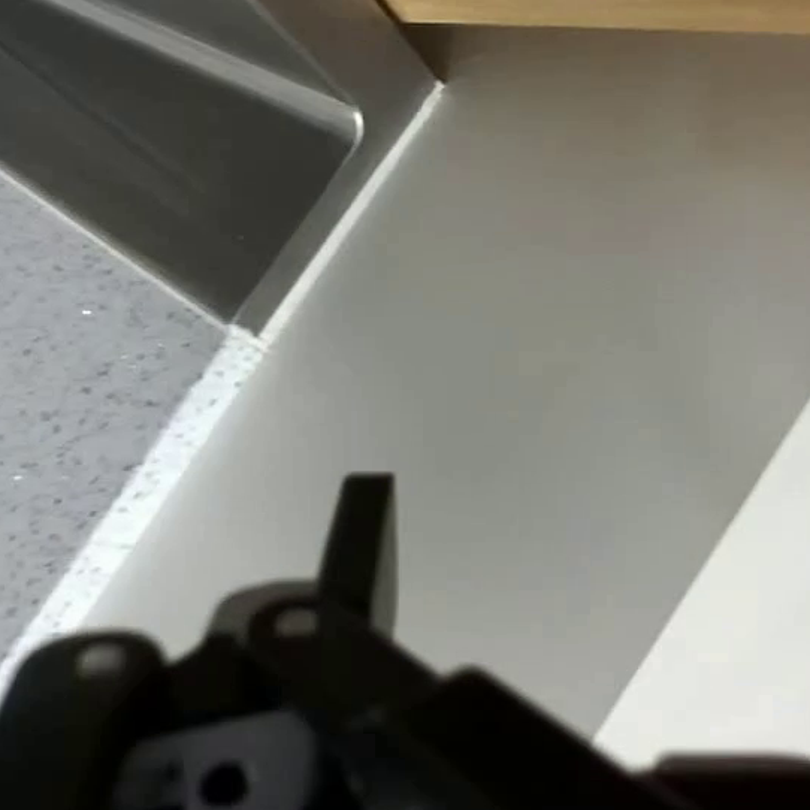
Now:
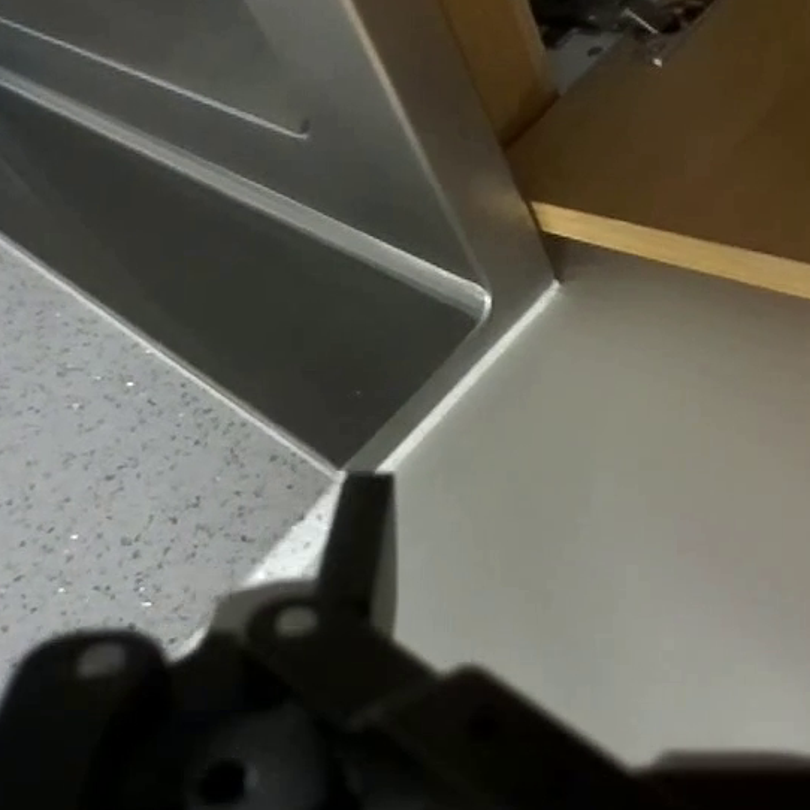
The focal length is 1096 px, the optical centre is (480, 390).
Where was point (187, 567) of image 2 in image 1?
[102, 437]
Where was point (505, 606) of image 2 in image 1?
[395, 446]
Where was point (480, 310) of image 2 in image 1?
[353, 130]
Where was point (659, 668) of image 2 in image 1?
[537, 498]
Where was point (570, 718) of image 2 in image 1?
[455, 555]
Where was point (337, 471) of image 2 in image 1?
[228, 324]
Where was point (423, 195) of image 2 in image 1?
[253, 16]
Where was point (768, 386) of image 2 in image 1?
[648, 178]
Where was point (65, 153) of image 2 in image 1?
out of view
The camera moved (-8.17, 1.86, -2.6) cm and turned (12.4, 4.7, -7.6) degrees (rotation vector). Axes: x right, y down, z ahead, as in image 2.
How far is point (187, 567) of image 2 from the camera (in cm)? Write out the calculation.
Match in image 1: (102, 437)
Lens distortion: small
With the camera's turn undone = (102, 437) rotated by (-12.4, -4.7, 7.6) degrees = (-34, 625)
Shift in x = -34 − 187 = -221 px
Pixels from centre = -34 − 480 = -514 px
Depth = (focal length × move right − pixels from centre × move ahead) ÷ shift = (1096 × (-8.17) − (-514) × (-2.6)) ÷ (-221) = (-8954.32 − 1336.4) ÷ (-221) = -10290.72 ÷ (-221) = 46.6 cm
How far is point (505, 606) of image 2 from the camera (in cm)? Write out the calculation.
Match in image 1: (395, 446)
Lens distortion: small
With the camera's turn undone = (395, 446) rotated by (-12.4, -4.7, 7.6) degrees = (276, 673)
Shift in x = 276 − 505 = -229 px
Pixels from centre = 276 − 480 = -204 px
Depth = (focal length × move right − pixels from centre × move ahead) ÷ shift = (1096 × (-8.17) − (-204) × (-2.6)) ÷ (-229) = (-8954.32 − 530.4) ÷ (-229) = -9484.72 ÷ (-229) = 41.4 cm
